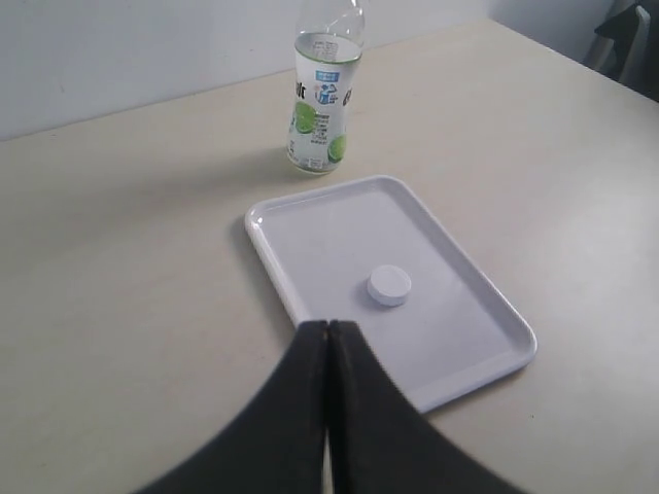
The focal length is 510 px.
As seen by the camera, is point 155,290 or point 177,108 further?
point 177,108

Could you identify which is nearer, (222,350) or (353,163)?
(222,350)

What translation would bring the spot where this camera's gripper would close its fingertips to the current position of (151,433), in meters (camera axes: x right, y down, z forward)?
(-0.125, 0.115, 0.238)

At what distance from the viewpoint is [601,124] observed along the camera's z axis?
2.453 ft

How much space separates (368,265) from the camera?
498mm

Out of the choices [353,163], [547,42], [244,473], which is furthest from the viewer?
[547,42]

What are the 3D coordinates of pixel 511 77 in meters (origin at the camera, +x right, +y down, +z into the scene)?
(0.297, -0.237, 0.825)

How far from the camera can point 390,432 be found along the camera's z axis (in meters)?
0.07

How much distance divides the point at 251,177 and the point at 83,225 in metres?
0.18

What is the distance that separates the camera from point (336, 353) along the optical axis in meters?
0.10

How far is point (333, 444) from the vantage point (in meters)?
0.10

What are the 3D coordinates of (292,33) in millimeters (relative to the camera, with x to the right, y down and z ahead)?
(-50, -273, 729)

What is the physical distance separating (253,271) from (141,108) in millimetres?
306

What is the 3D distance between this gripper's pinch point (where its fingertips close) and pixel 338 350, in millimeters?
21

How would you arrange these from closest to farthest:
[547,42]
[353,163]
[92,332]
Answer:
[92,332]
[353,163]
[547,42]

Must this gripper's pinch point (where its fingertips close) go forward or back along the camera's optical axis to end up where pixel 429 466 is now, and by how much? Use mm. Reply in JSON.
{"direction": "back", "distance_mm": 56}

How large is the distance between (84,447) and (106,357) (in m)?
0.07

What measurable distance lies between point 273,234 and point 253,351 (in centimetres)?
13.6

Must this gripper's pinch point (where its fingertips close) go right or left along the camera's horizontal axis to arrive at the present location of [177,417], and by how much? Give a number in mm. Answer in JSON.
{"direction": "left", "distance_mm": 110}

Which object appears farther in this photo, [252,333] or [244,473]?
[252,333]

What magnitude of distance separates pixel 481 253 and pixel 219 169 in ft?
0.99

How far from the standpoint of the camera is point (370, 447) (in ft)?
0.23

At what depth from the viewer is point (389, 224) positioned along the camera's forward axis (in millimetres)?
544

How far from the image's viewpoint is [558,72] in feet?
2.81

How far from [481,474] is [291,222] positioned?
47.0cm

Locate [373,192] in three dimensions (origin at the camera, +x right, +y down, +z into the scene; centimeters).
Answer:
(5.2, -3.6, 57.9)

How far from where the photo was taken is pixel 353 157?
2.043 ft
